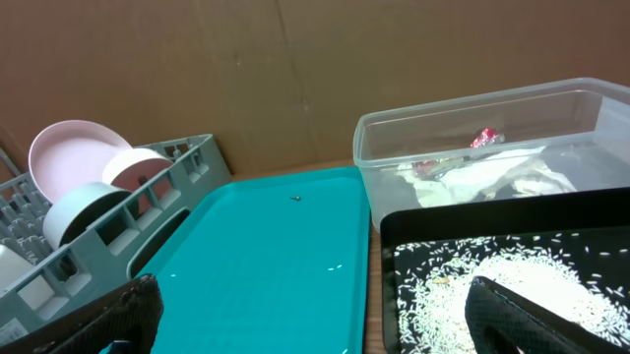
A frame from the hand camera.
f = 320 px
the black tray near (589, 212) sideways correction = 27.9 centimetres right
axial distance tip to the black tray = 20.7 centimetres
